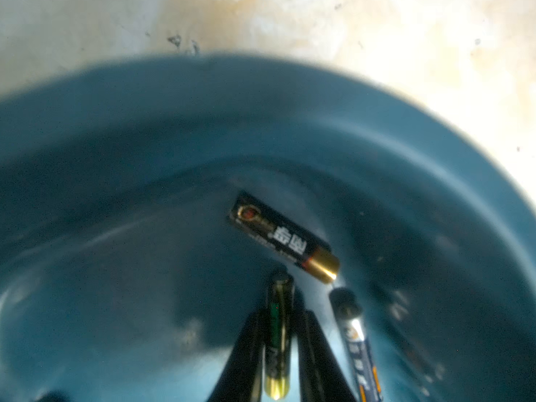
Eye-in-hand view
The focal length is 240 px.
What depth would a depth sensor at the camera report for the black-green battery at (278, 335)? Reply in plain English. Somewhere near 87 millimetres.
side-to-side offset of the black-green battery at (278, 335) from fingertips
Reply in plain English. For the black-green battery at (278, 335): 3 millimetres left.
